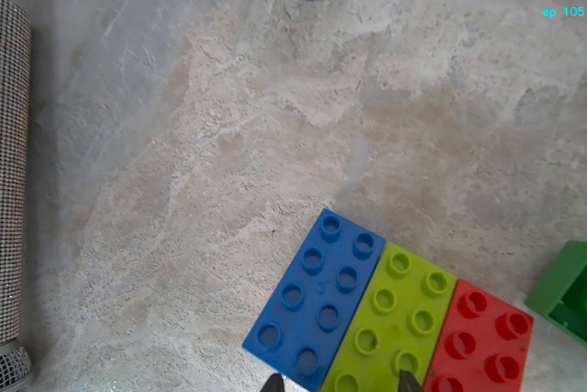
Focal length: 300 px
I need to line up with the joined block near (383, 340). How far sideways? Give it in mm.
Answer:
16 millimeters right
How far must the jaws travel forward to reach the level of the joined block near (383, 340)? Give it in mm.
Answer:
15 millimeters
